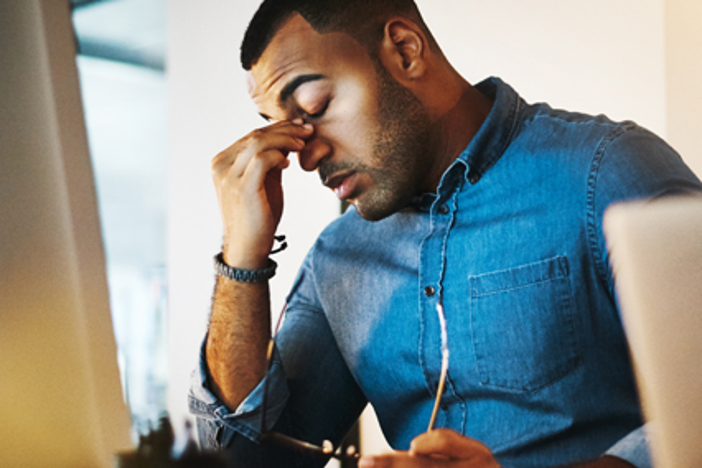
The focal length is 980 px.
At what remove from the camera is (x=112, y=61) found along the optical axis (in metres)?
6.35

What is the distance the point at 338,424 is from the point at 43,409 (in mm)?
969

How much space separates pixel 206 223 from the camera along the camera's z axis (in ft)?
10.9

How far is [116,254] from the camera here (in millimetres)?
7650

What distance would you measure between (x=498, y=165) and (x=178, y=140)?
2089 mm

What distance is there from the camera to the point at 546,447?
131 centimetres

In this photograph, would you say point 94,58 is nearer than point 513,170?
No

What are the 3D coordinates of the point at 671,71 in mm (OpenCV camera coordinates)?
(767, -388, 2341)

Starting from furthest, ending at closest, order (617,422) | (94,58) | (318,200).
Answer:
(94,58) > (318,200) > (617,422)

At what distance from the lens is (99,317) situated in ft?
2.11

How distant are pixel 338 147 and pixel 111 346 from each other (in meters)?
0.96

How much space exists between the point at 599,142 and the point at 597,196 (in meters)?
0.09

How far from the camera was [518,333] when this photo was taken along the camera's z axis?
1335 mm

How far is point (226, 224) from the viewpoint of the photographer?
5.00 feet

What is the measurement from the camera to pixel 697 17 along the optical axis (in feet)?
7.60

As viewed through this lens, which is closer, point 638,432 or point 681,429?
point 681,429

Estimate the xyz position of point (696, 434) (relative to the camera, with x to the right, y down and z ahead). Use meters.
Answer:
(0.21, 0.12, 0.58)

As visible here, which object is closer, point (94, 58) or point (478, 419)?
point (478, 419)

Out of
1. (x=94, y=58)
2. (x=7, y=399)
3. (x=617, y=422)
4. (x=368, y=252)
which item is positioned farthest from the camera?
(x=94, y=58)

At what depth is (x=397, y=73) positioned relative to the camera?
1.63 metres

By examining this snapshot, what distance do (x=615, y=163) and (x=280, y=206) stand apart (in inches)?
21.5

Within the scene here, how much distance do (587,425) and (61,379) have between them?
0.84 m

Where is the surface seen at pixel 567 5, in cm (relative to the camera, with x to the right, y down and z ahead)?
(56, -59, 254)
